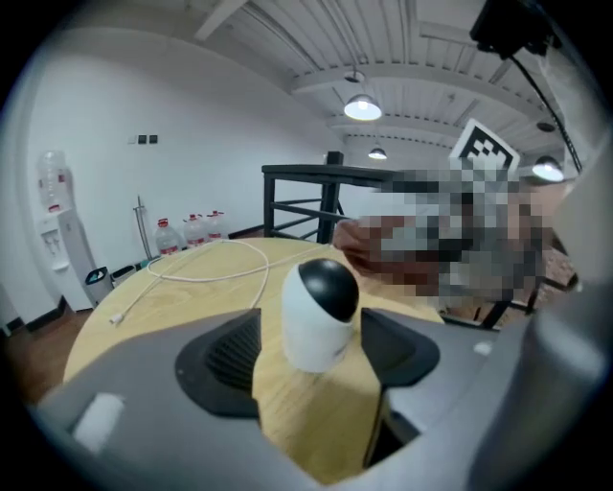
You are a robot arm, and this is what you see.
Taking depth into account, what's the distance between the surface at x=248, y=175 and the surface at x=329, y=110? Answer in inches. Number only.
116
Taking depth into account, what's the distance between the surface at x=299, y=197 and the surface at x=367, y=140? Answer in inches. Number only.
140
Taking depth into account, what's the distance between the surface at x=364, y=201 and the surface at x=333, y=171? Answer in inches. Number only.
144
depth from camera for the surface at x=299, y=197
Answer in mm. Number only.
3045
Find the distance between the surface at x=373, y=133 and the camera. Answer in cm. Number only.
387
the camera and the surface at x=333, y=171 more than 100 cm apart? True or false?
False
